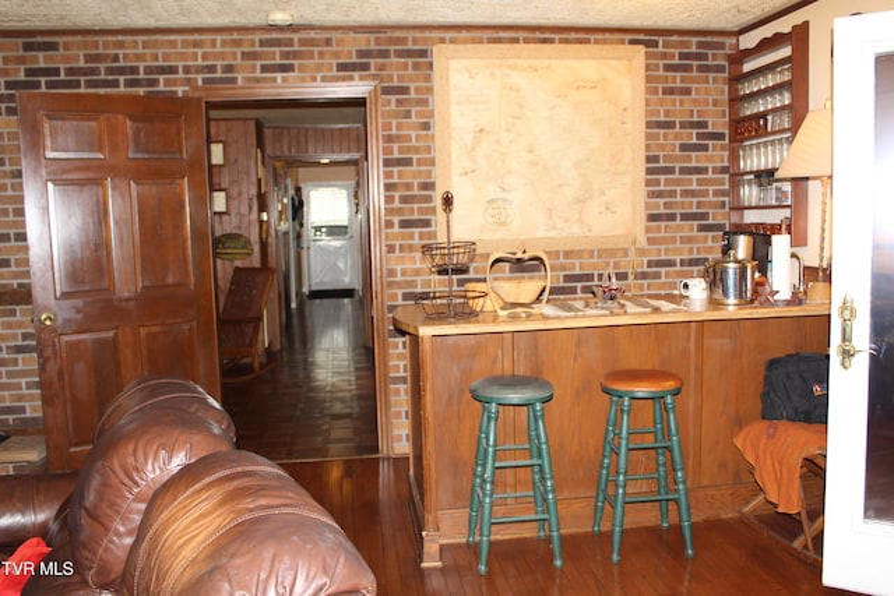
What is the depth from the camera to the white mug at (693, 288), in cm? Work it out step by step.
Edge pixels: (678, 288), (708, 288)
Real size across the view: about 14.2 cm
Size in pixels = 708 - 678 = 30 px
Focal length: about 780 px
Distance = focal length * real size / size in pixels = 780 * 14.2 / 30 = 369.2 cm
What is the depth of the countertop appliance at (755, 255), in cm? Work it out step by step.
Edge pixels: (721, 252), (769, 252)
Real size across the view: about 24.2 cm
Size in pixels = 769 - 721 = 48 px
Distance = focal length * real size / size in pixels = 780 * 24.2 / 48 = 393.2 cm
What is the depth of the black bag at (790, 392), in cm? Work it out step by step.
Edge pixels: (799, 352), (799, 422)
Real size across the view: about 30.1 cm
Size in pixels = 422 - 352 = 70 px
Distance = focal length * real size / size in pixels = 780 * 30.1 / 70 = 335.4 cm
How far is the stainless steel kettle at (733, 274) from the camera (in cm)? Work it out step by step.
Edge pixels: (731, 251), (730, 304)
Real size across the view: about 24.0 cm
Size in pixels = sqrt((731 - 730)^2 + (304 - 251)^2) = 53 px
Distance = focal length * real size / size in pixels = 780 * 24.0 / 53 = 353.2 cm
